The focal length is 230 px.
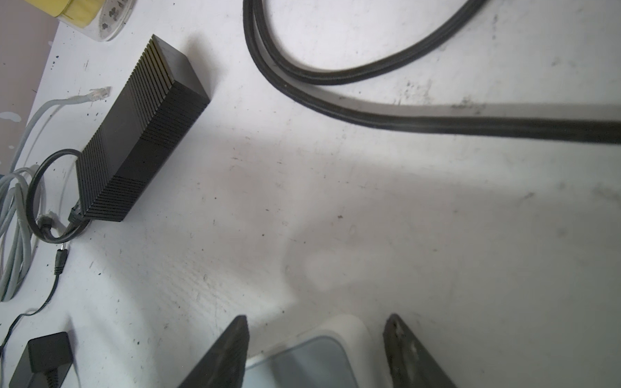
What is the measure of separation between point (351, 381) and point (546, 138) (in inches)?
3.99

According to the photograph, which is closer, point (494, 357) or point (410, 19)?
point (494, 357)

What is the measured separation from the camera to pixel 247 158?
15.4 cm

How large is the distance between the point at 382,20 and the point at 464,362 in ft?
0.488

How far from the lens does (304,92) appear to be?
12.6cm

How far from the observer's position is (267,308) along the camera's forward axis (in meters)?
0.128

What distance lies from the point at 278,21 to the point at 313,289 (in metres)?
0.163

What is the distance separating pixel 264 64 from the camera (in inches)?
5.84

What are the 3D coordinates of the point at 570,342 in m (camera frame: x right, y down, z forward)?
(0.082, 0.044, 0.070)

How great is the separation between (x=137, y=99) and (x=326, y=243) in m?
0.183

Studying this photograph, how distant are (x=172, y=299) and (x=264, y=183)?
106 mm

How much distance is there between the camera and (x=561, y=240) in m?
0.075

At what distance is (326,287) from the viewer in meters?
0.113

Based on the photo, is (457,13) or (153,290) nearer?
(457,13)

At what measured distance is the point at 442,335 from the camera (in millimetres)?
87

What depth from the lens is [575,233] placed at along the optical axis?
0.241 feet

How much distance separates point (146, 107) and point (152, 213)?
7.9 cm

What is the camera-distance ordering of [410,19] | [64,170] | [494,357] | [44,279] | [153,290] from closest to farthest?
[494,357] → [410,19] → [153,290] → [44,279] → [64,170]

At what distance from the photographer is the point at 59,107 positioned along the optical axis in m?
0.376

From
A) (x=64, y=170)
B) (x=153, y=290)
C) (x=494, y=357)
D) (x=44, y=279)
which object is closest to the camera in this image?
(x=494, y=357)

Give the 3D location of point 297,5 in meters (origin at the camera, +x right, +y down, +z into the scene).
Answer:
(-0.008, -0.116, 0.154)

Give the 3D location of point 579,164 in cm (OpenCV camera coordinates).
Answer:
(9.1, -0.9, 7.6)

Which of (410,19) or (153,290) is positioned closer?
(410,19)
